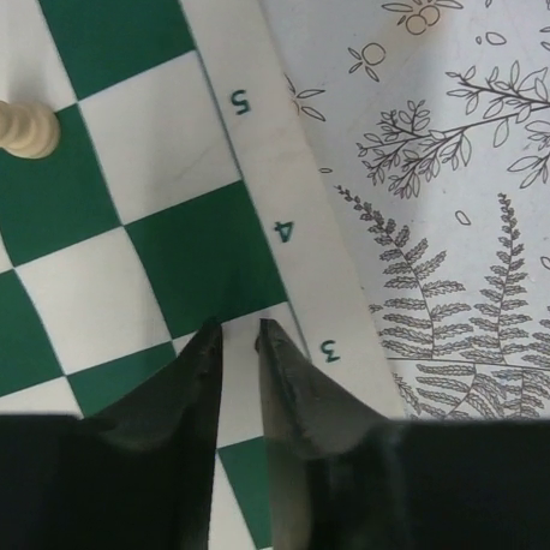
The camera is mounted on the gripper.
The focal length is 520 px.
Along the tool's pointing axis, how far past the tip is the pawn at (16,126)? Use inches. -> Estimated 1.3 inches.
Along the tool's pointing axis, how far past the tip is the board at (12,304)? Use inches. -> Estimated 0.4 inches.
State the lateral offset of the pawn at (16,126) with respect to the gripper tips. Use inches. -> 2.3 inches to the left.
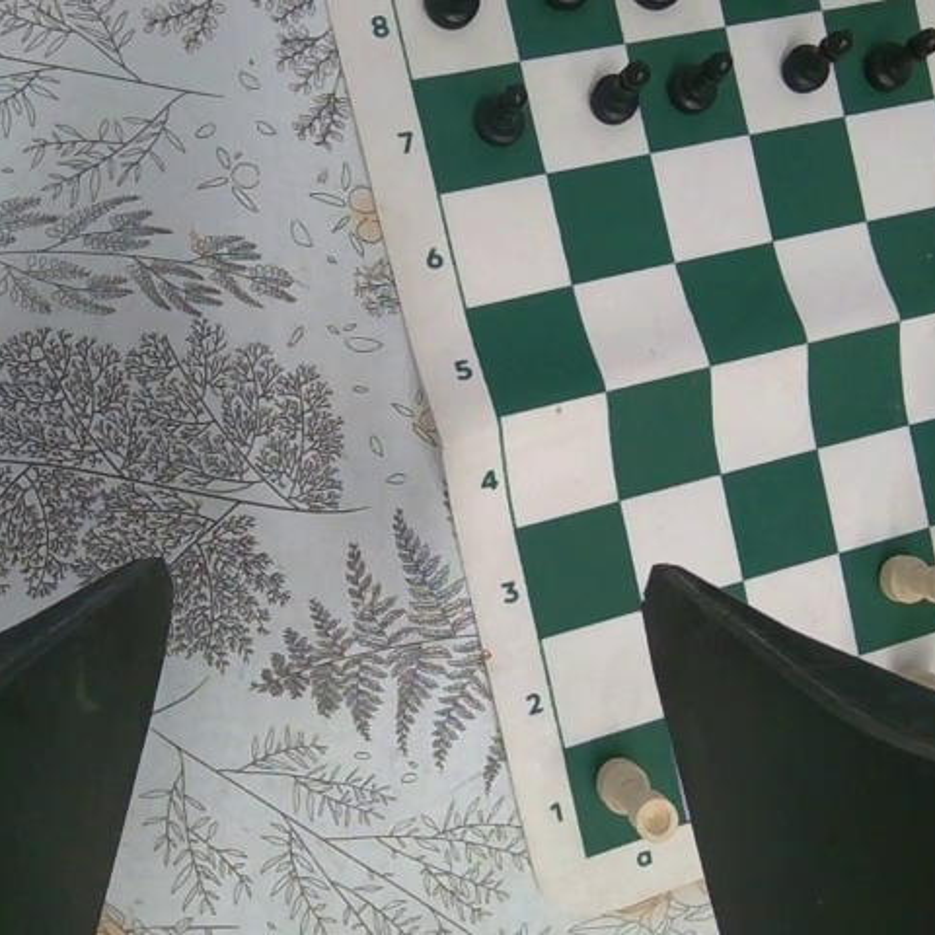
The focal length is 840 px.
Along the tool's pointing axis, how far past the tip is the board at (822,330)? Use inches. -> Estimated 5.6 inches.
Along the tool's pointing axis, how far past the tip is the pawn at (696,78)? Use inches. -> Estimated 7.6 inches.
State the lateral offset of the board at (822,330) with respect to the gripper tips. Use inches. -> 5.5 inches to the right.
